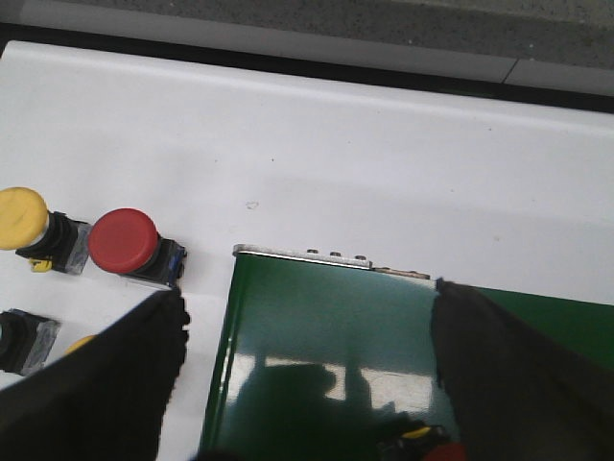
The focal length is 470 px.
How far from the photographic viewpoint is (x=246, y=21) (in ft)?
1.106

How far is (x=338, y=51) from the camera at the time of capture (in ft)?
1.188

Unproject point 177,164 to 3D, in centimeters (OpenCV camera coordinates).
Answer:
(-9.9, -3.5, 36.2)

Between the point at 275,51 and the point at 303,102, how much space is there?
0.045 m

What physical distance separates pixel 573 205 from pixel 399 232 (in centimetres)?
13.1

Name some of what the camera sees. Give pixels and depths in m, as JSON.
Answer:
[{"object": "dark button", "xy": [14, 336], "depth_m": 0.279}, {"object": "red button", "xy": [123, 241], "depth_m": 0.264}, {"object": "yellow button", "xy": [21, 216], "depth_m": 0.269}, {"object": "green belt", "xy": [326, 327], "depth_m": 0.258}]

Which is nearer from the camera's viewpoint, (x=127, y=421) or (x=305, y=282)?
(x=127, y=421)

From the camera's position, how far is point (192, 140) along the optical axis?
369 mm

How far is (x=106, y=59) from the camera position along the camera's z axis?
0.393m

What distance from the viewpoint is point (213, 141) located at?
14.53 inches

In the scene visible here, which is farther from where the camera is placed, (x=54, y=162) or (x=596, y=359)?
(x=54, y=162)

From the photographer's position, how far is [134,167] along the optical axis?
360mm

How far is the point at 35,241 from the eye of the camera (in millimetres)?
277

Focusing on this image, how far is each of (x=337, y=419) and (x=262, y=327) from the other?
60mm

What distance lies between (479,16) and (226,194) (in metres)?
0.207

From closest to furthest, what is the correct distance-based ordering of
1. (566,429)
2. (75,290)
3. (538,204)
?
(566,429) → (75,290) → (538,204)

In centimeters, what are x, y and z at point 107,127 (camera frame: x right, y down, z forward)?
(-15.6, -6.5, 37.2)

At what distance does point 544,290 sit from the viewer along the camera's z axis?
1.085 feet
